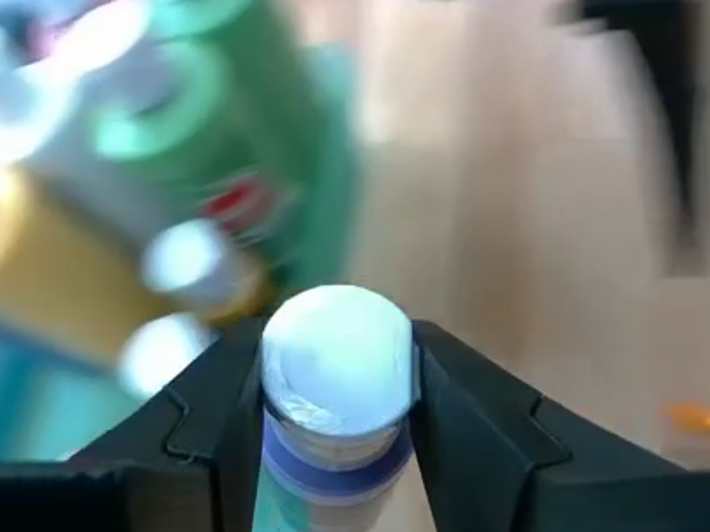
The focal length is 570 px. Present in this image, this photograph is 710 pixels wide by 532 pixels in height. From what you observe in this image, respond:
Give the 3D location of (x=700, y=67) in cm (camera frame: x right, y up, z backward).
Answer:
(7.9, 4.6, -14.1)

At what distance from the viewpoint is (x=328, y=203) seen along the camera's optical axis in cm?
24.3

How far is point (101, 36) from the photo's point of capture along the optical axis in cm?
15.7

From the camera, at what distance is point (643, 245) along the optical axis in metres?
0.257

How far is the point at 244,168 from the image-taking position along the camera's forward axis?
7.69 inches

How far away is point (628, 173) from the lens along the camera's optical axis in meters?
0.272

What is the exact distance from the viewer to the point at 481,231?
280 mm

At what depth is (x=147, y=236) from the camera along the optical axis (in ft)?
0.804

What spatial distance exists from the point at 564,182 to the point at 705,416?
0.370 feet

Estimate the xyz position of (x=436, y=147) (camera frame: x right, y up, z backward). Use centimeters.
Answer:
(4.1, 6.2, -30.6)

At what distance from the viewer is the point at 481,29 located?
12.98 inches

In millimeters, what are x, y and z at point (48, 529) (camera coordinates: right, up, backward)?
(-19, -16, -33)

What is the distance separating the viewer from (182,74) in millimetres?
173

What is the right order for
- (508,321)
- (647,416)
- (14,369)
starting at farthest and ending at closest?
(14,369) > (508,321) > (647,416)

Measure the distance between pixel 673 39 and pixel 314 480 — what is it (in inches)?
4.91

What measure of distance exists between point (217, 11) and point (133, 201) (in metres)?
0.087

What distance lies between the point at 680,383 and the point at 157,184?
0.208 metres

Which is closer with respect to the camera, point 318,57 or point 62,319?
point 62,319

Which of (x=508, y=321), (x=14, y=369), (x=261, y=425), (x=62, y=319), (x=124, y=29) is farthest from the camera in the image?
(x=14, y=369)

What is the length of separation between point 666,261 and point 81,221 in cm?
23.9

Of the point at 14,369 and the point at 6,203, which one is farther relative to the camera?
the point at 14,369

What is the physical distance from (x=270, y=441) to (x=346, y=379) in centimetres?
2.4

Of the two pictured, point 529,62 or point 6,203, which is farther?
point 529,62
